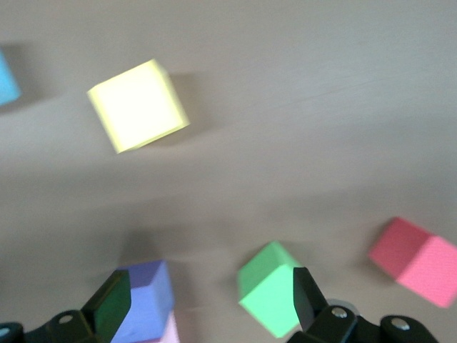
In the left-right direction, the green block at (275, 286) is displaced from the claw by 57 mm to the right.
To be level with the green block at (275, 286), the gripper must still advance 107 mm.
